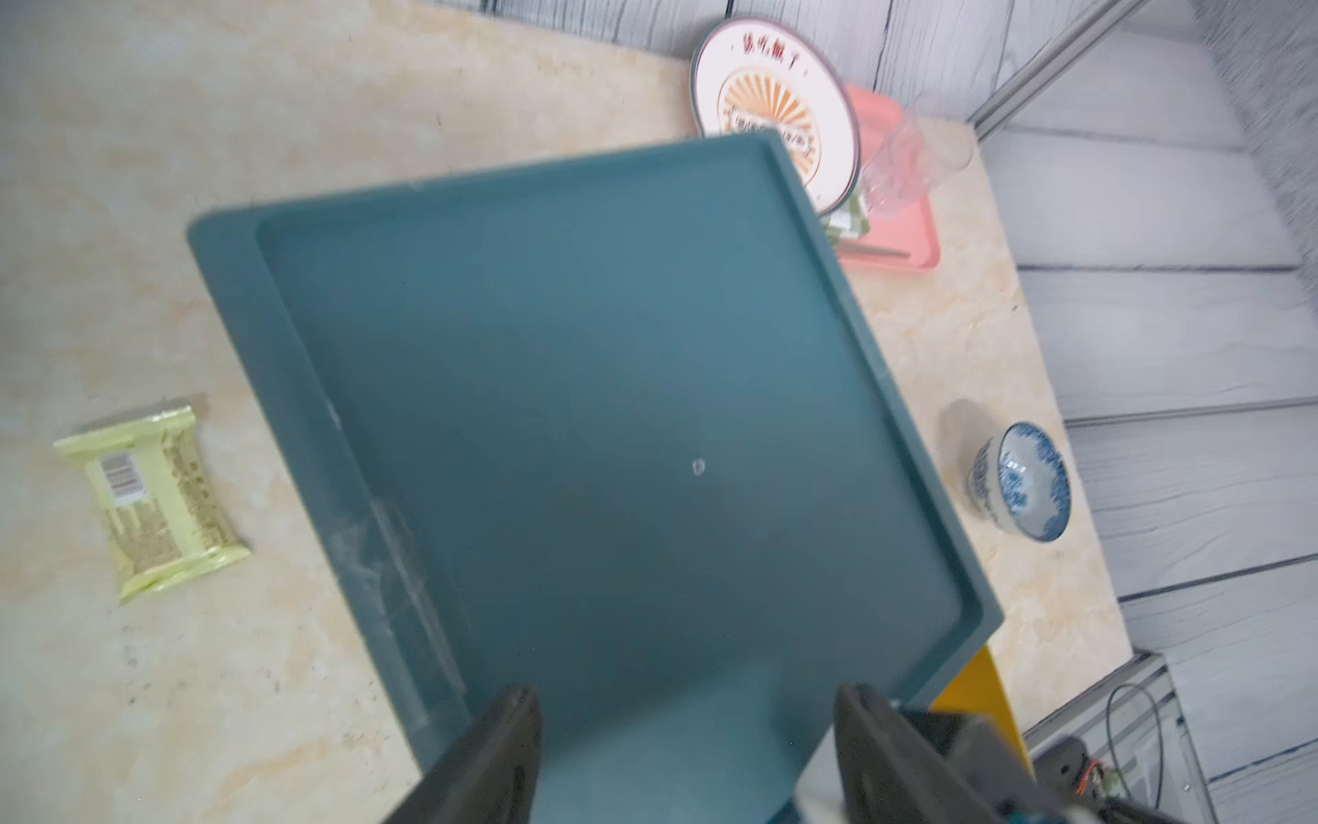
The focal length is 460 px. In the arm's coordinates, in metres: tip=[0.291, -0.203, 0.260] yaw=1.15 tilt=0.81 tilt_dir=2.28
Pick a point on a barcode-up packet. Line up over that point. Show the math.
Barcode-up packet: pixel (171, 536)
Spot straight below the gripper: (626, 665)
Offset right in the image ≈ -0.187 m
Offset up in the image ≈ 0.038 m
Image right, in the arm's axes = (cos(yaw), sin(yaw)) = (cos(1.15), sin(1.15)) = (0.408, 0.913)
Image up, in the arm's axes = (-sin(yaw), cos(yaw)) = (-0.913, 0.408)
Move = offset right × image right + offset up × image up = -0.187 × (0.408, 0.913) + 0.038 × (-0.913, 0.408) = (-0.111, -0.155) m
New position = tip + move = (0.291, -0.203) + (-0.111, -0.155) = (0.180, -0.358) m
Length of the move = √((-0.111)² + (-0.155)²) = 0.191 m
Lined up to begin with (within 0.02 m)? 0.191 ≥ 0.02, so no
